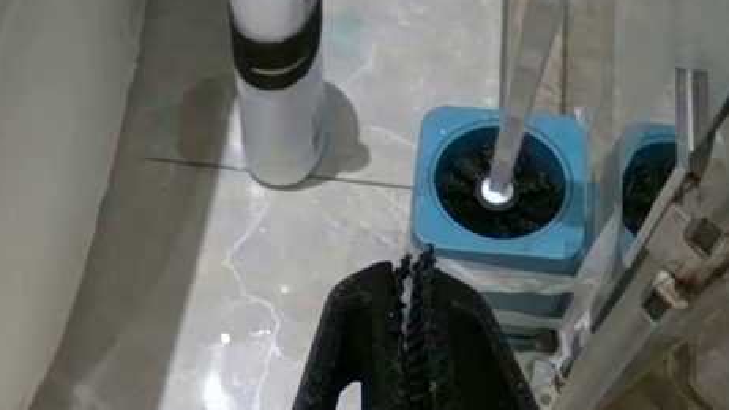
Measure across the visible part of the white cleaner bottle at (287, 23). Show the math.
Actual span ≈ 5.9 cm
Edge pixels: (233, 27), (321, 21)
Span in the image = √((321 − 233)² + (27 − 21)²) = 88 px
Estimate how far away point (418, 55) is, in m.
0.844
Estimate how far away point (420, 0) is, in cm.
86.6
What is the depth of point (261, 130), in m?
0.739
